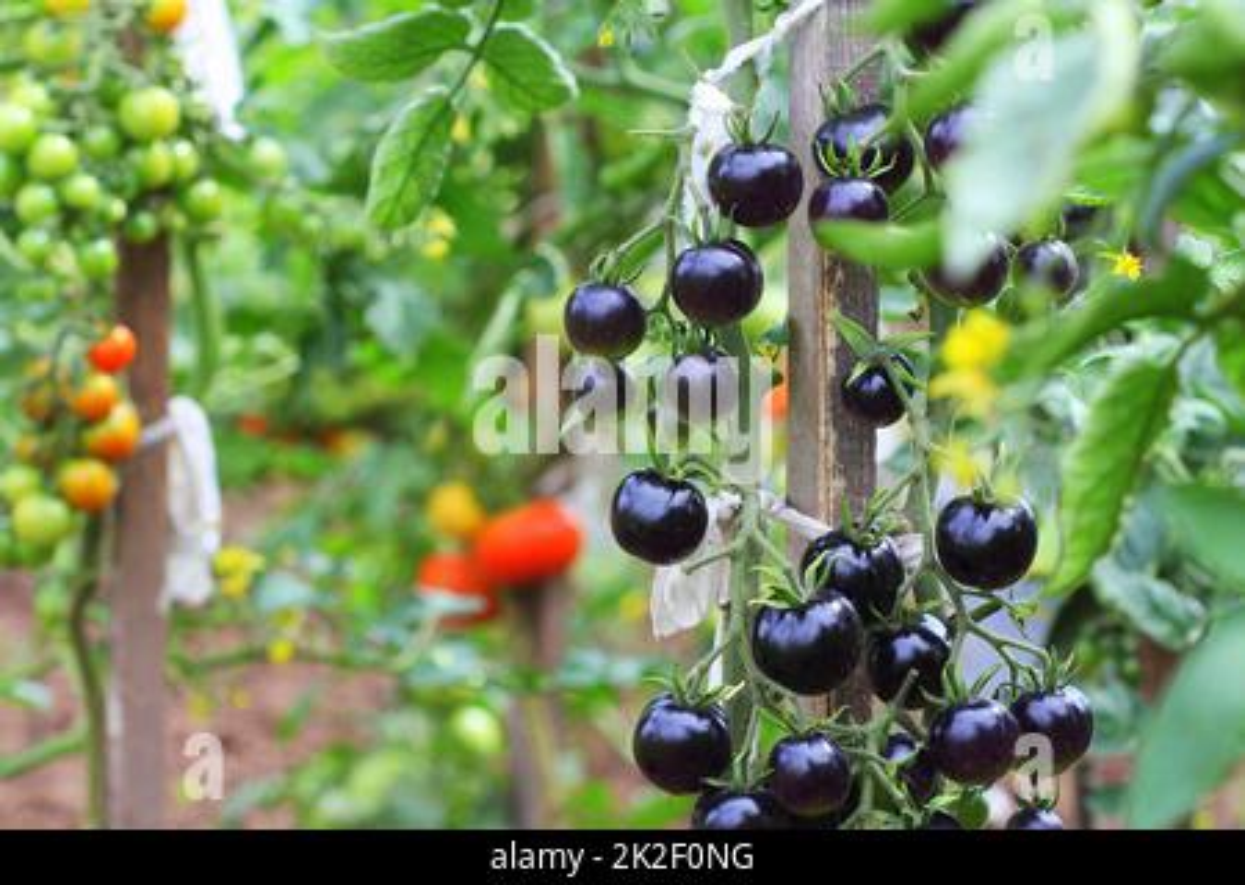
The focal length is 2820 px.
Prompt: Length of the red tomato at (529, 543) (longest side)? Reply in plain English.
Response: I'd guess 6.9 centimeters.

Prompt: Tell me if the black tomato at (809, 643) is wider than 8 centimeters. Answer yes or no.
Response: No

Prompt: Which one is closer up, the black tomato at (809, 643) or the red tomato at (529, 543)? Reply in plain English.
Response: The black tomato is closer.

